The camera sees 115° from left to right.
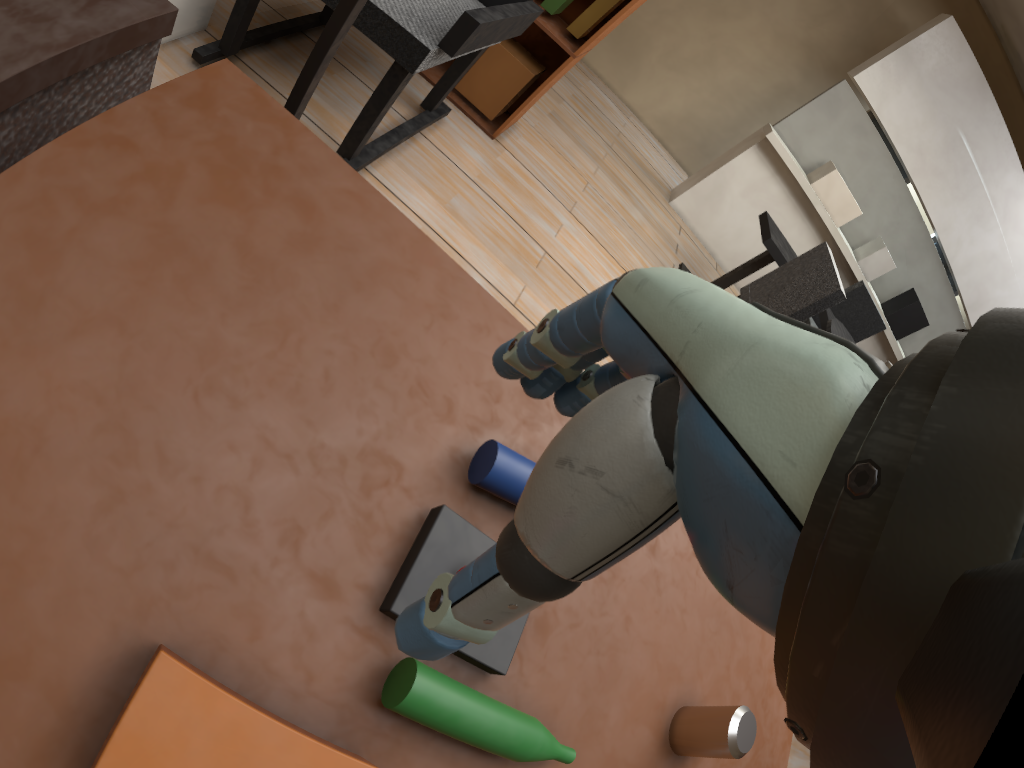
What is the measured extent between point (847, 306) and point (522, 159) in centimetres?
245.7

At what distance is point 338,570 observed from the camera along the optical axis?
14.97 inches

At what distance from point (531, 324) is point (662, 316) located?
1842mm

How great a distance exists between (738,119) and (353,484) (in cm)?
439.5

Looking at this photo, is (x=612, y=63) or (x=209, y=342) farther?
(x=612, y=63)

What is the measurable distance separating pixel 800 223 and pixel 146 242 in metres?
3.79

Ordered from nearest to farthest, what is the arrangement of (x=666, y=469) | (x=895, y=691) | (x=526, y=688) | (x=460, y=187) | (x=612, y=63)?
(x=895, y=691) < (x=666, y=469) < (x=526, y=688) < (x=460, y=187) < (x=612, y=63)

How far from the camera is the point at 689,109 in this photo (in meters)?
3.68

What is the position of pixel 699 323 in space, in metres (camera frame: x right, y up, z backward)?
(0.031, 0.010, -0.080)

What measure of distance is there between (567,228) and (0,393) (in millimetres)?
2343

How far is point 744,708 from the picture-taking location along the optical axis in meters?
0.50

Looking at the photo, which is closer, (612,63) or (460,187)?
(460,187)

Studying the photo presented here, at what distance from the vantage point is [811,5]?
2.66 metres

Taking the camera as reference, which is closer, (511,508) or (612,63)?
(511,508)

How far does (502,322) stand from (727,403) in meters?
0.56

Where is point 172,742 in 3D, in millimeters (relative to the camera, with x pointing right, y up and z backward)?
(-212, -224, -212)

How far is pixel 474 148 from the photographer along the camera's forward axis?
214.7cm

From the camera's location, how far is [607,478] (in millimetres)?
77

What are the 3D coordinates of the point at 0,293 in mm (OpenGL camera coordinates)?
(-412, 73, -258)

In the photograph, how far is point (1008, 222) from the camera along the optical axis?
2347 millimetres

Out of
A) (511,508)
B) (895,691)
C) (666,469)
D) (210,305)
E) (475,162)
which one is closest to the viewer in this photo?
(895,691)

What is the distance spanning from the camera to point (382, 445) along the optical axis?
45.2 centimetres

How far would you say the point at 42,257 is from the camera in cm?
29.1
